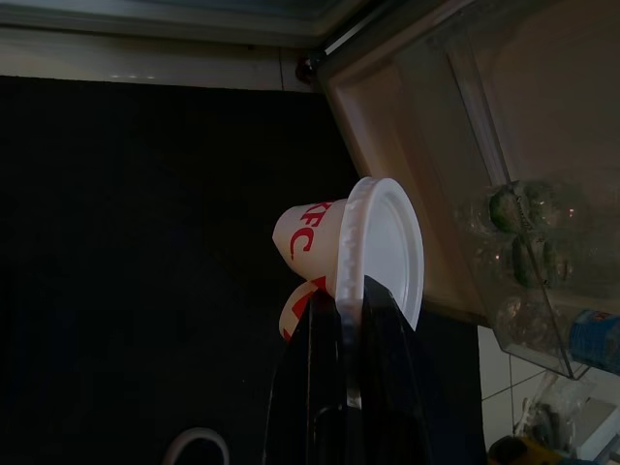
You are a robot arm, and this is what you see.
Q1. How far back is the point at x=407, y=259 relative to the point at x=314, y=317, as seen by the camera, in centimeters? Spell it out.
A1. Six centimetres.

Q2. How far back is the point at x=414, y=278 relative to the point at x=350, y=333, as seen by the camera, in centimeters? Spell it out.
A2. Six centimetres.

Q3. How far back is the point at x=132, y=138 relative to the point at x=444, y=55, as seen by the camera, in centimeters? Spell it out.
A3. Nine centimetres.

